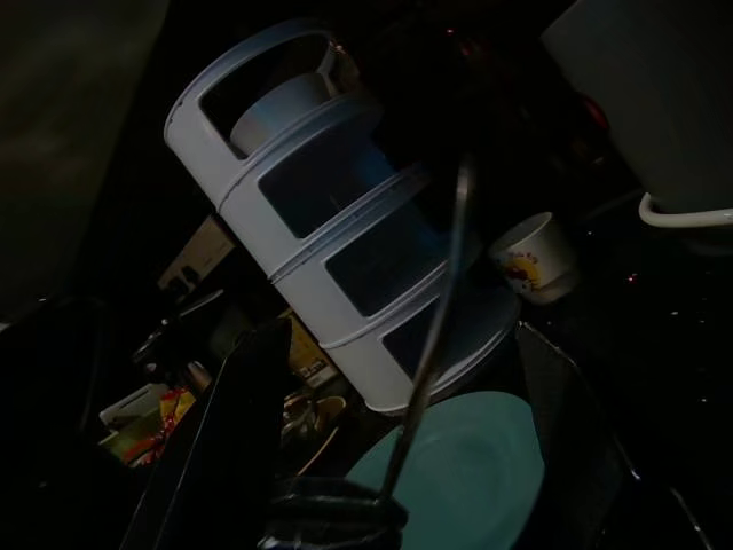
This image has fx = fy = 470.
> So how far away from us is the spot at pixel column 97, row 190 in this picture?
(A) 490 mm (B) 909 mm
B
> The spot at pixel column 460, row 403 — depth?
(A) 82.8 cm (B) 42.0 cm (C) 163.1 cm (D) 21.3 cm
B
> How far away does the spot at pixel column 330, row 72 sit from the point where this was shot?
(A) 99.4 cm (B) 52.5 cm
B
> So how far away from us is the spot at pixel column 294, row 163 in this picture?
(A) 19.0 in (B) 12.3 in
A
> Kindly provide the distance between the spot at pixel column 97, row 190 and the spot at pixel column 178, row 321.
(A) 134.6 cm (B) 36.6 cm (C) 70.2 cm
B
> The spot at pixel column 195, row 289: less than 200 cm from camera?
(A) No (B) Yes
B
